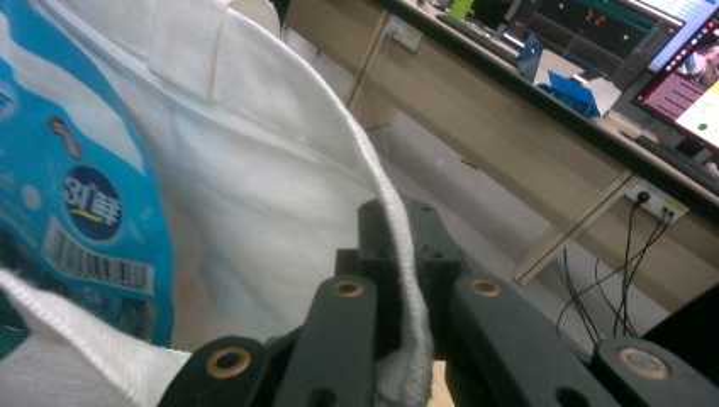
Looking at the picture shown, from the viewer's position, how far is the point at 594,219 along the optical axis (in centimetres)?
150.2

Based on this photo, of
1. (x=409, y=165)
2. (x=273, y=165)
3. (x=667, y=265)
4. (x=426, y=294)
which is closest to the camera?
(x=426, y=294)

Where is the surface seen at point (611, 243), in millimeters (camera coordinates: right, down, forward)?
(1034, 165, 1499)

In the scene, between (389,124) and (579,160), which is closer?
(579,160)

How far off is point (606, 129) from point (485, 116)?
47.6cm

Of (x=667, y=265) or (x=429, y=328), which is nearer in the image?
(x=429, y=328)

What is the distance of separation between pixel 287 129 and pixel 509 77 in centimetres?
142.6

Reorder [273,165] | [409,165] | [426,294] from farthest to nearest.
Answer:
1. [409,165]
2. [273,165]
3. [426,294]

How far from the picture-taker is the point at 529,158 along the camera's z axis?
158.8cm

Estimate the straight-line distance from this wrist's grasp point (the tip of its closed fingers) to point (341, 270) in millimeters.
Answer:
32

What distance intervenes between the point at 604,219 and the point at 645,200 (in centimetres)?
15.7

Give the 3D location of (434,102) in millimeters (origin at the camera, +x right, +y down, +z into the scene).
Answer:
(366, -484, 1774)

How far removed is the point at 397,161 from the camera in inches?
86.28

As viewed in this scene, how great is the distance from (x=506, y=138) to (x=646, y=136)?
1.836 feet

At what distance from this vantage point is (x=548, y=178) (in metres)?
1.57

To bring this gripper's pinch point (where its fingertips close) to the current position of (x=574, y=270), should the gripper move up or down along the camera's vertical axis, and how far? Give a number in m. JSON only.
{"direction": "down", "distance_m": 0.340}

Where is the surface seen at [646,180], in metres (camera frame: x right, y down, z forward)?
(1.021, -0.080, 1.296)

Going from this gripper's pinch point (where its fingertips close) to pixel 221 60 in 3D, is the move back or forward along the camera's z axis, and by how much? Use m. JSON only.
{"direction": "forward", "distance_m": 0.047}

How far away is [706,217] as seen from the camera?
4.047 ft

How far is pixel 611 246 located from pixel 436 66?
107.3 cm

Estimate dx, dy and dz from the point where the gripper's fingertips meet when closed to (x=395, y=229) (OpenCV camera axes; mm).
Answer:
(0, 0, -24)

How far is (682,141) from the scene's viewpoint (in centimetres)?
156.4

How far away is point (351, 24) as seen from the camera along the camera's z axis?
1.87m

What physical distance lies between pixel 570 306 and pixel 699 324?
787 mm

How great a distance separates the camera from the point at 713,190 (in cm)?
124.4

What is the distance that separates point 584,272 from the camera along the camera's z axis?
6.072ft

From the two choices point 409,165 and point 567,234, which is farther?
point 409,165
